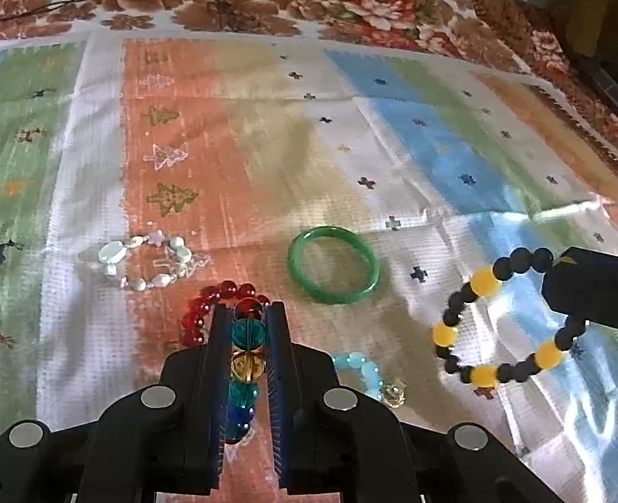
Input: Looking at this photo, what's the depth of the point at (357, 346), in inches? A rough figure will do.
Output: Around 12in.
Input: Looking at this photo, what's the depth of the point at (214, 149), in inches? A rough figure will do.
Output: Around 16in.
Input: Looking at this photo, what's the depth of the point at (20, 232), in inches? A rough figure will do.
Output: Around 11in.
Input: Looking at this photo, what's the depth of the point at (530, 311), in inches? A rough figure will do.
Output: Around 14in.
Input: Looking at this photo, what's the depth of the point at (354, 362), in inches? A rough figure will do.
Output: Around 11in.
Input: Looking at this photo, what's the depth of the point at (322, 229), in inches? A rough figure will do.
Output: Around 14in.
